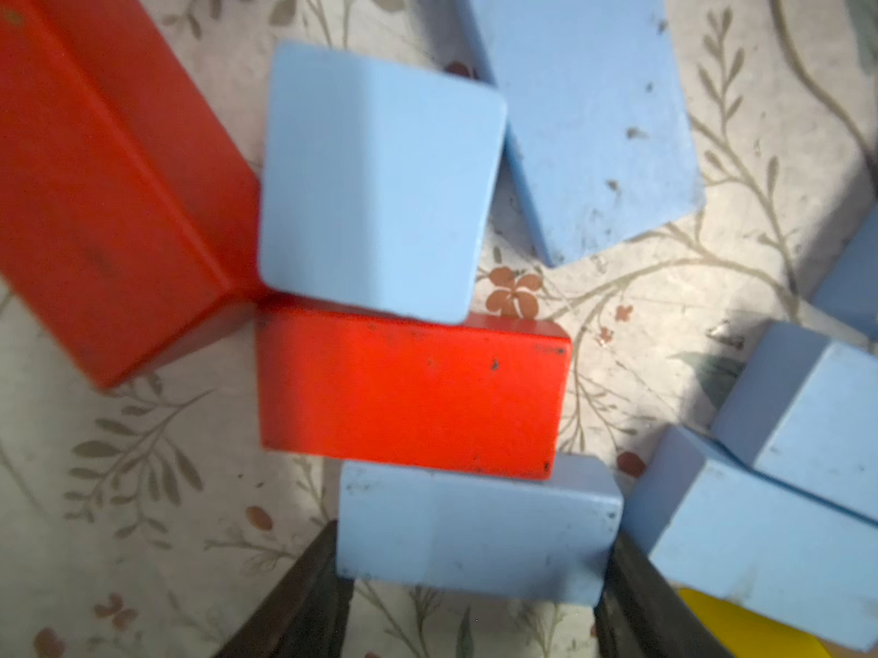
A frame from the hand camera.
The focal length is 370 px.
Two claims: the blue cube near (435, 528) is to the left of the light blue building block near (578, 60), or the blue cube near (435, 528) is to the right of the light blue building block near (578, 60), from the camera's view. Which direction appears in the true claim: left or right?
Left.
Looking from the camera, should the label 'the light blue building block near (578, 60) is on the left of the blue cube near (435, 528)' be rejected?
Yes.
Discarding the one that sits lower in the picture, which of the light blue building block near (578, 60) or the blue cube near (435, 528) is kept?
The light blue building block.
